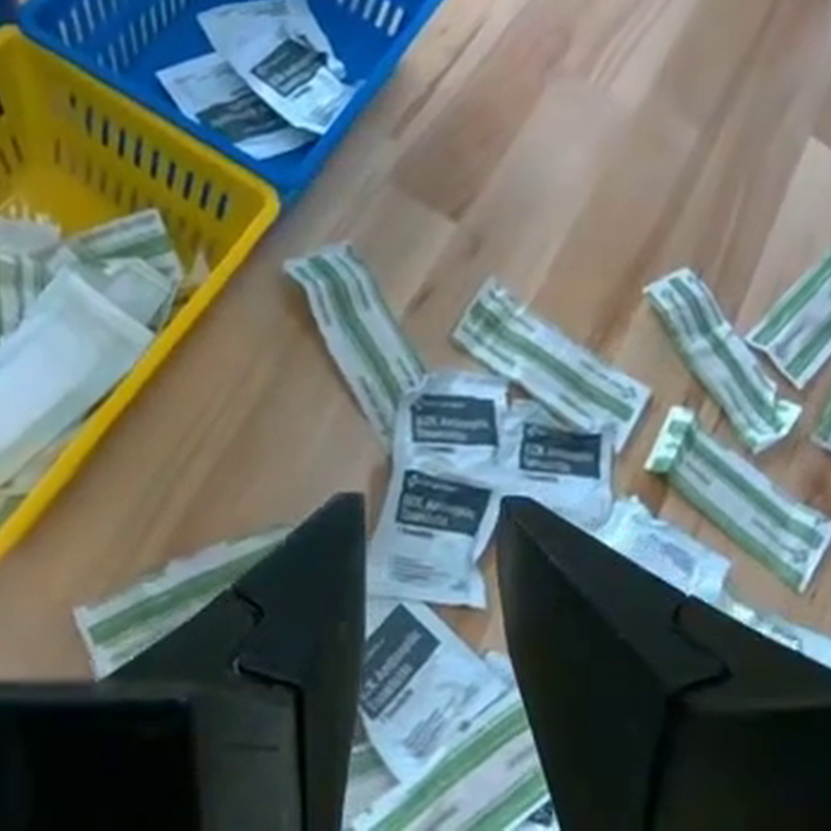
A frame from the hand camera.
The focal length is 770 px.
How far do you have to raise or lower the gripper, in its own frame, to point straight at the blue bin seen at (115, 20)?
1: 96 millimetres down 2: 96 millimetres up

2

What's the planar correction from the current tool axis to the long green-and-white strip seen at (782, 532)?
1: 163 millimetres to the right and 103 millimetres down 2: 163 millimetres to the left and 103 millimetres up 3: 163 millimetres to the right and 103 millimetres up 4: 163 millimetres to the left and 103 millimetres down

1

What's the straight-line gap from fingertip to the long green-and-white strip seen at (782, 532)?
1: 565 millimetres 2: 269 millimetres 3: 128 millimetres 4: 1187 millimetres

2

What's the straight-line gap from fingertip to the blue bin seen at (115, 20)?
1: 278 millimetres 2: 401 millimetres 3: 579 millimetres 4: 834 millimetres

1

